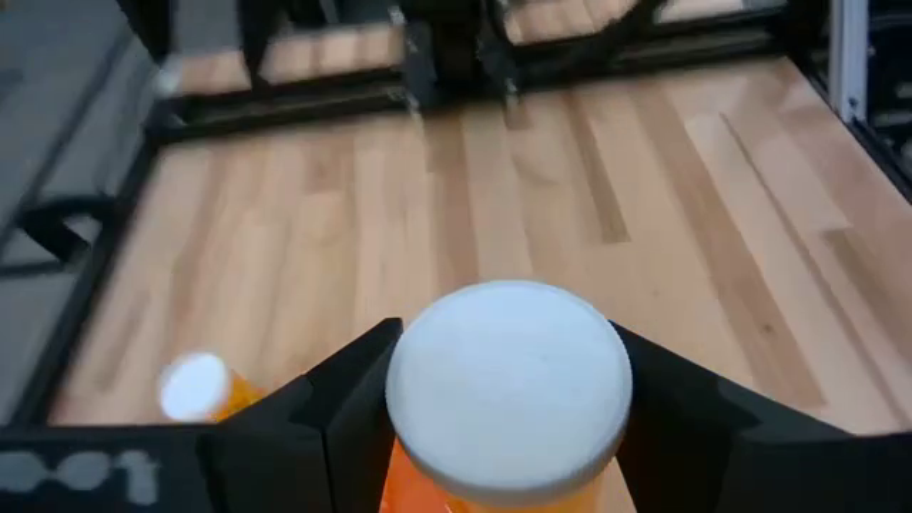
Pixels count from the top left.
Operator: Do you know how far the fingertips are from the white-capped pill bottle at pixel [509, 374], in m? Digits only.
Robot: 0.027
